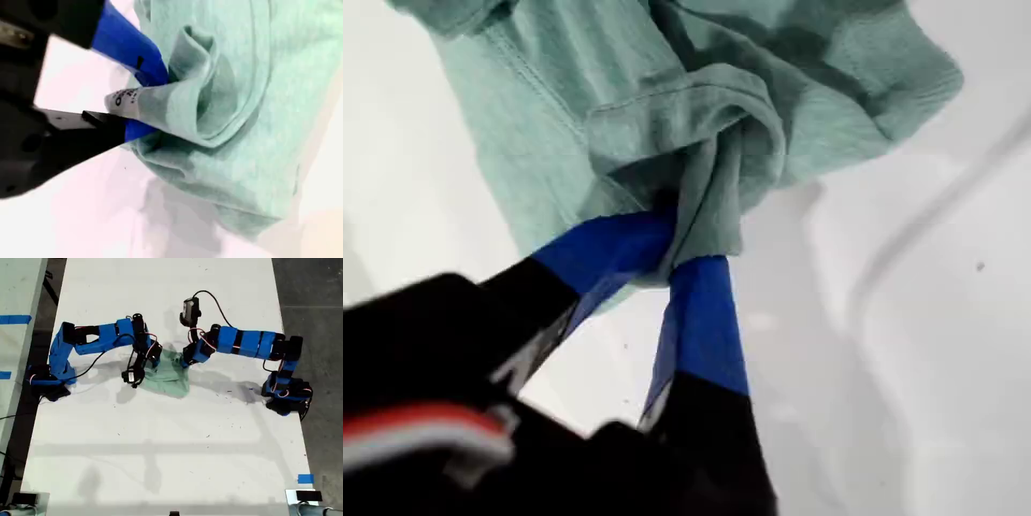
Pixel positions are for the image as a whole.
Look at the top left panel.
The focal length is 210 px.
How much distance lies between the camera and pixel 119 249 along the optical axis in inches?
5.76

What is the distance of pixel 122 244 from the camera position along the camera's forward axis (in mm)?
145

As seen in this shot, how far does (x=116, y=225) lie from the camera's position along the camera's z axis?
0.503 feet

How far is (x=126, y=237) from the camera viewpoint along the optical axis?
0.473 feet

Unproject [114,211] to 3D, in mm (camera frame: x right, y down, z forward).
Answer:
(-44, 59, 156)

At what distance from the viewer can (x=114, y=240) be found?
151 mm

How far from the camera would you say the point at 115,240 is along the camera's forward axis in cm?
15.0

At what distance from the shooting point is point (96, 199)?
0.556 feet

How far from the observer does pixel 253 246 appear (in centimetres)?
10.0

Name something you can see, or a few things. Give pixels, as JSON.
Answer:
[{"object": "tshirt", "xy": [241, 107]}, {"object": "small white label", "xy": [124, 102]}]

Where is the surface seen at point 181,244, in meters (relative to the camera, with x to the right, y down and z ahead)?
(0.005, 0.063, 0.117)
